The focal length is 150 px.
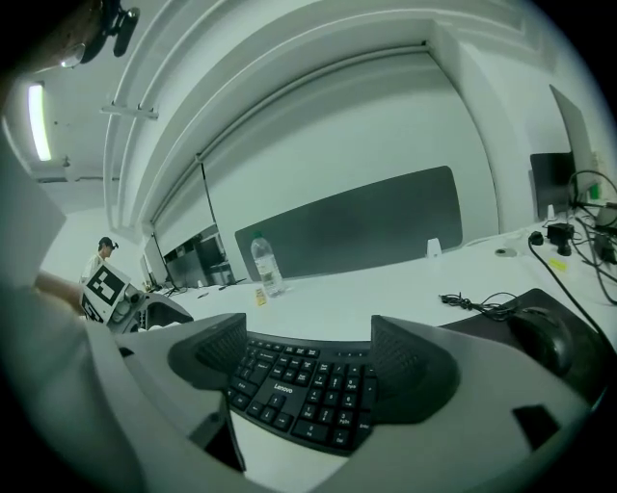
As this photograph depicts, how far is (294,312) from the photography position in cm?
33.5

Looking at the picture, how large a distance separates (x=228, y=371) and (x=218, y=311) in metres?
0.500

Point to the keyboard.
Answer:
(304, 391)

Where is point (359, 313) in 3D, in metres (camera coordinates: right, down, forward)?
(0.099, 0.134, 0.262)

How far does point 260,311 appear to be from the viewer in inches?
14.99

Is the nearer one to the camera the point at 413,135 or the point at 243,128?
the point at 413,135

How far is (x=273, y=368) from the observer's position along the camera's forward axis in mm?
166

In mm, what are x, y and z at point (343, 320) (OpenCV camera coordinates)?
(67, 144, 258)

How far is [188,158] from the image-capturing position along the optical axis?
920 millimetres

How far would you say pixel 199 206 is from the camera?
108.8 centimetres

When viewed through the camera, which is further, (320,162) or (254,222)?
(254,222)

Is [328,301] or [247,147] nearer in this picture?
[328,301]

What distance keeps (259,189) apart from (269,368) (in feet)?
2.838

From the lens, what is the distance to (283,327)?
28.6 centimetres

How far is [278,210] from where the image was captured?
2.643 feet

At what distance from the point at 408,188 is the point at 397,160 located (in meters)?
0.321

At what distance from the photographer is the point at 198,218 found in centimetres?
112.4

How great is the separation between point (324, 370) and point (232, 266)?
3.665 ft
